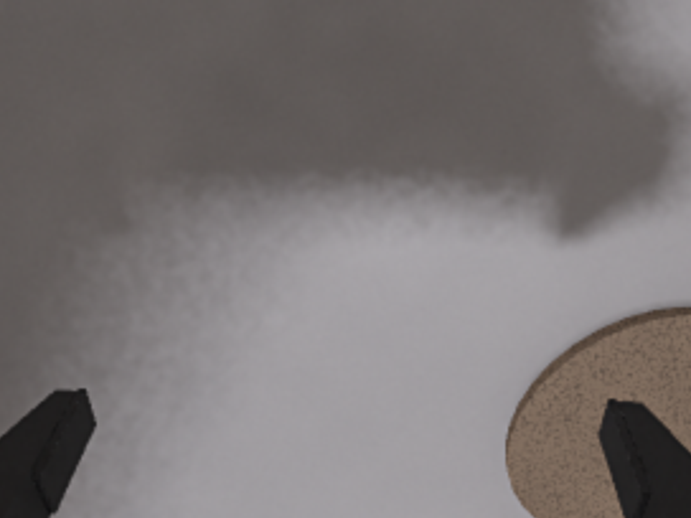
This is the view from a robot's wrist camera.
The depth of the coaster seen at column 679, row 377 is 0.17m.
The depth of the point at column 583, row 359 is 0.17m.
The point at column 598, row 186 sits 0.15m from the camera.
Out of the point at column 519, row 476 and the point at column 555, row 181, the one further from the camera is the point at column 519, row 476.
Looking through the camera, the point at column 179, row 184 is about 0.15m away.
From the viewpoint of this photo, the point at column 405, row 405 is 0.18m away.
From where the picture was taken, the point at column 293, row 275 is about 0.16m away.
A string stretched from the point at column 179, row 184 to the coaster seen at column 679, row 377 would measure 0.14m.
